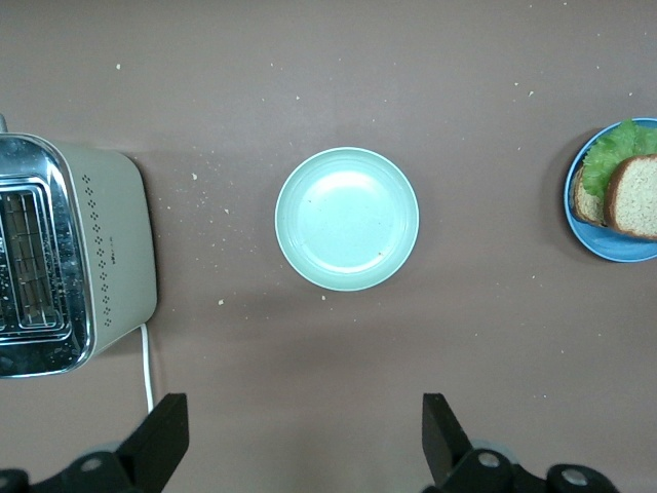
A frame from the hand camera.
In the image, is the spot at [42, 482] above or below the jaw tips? Below.
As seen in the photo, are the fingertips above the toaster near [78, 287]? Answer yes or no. No.
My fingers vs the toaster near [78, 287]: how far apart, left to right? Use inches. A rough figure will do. Left by 10 inches.
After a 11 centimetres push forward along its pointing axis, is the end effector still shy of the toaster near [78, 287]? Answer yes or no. Yes.
